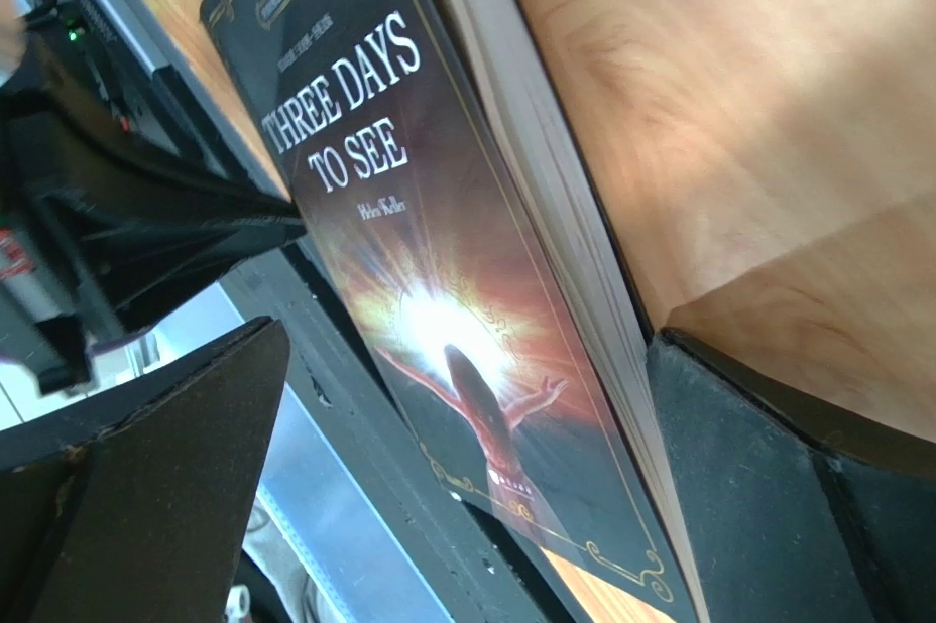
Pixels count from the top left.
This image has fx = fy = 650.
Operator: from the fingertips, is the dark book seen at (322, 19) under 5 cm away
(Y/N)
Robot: N
